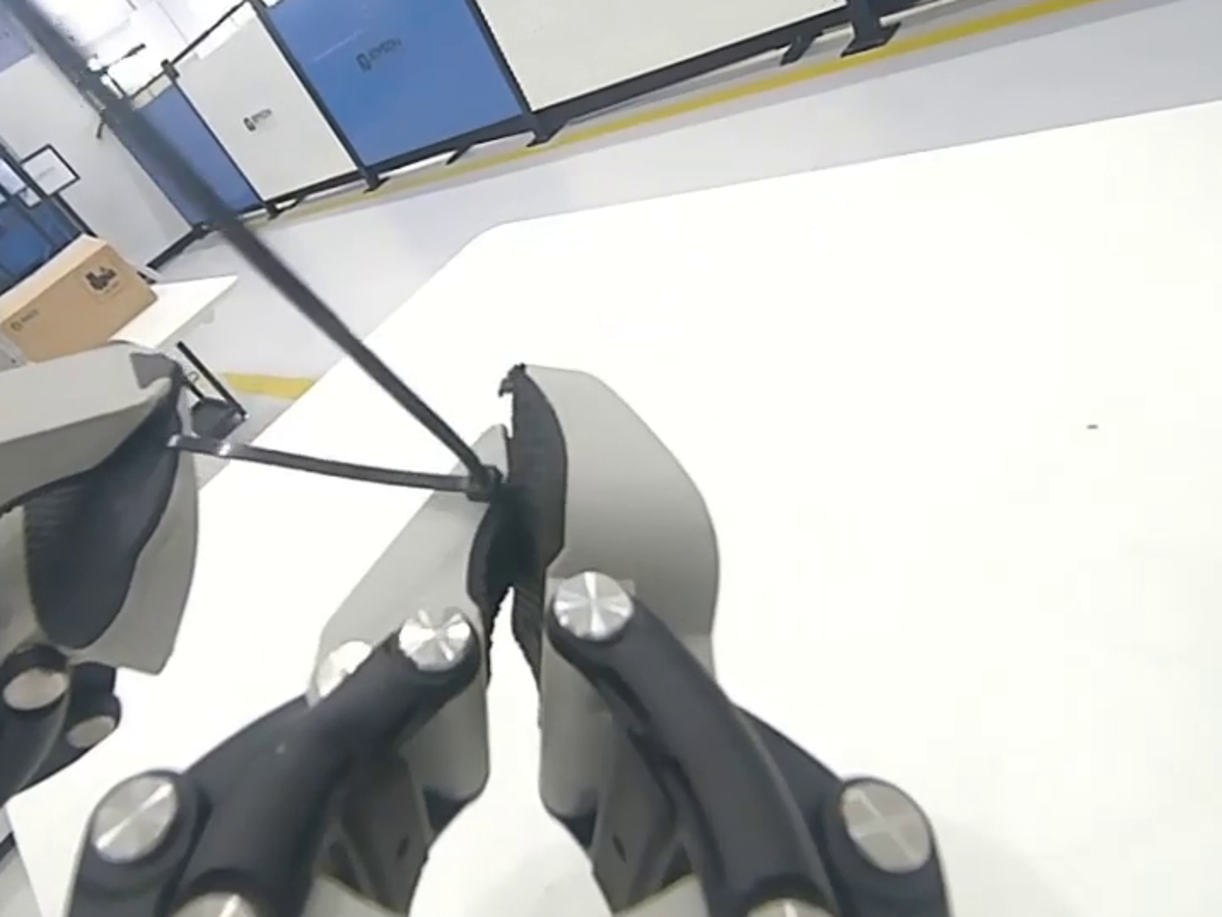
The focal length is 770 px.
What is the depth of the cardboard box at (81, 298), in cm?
136.9
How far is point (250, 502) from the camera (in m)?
0.533
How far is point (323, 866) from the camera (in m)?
0.066
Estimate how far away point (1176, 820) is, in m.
0.184
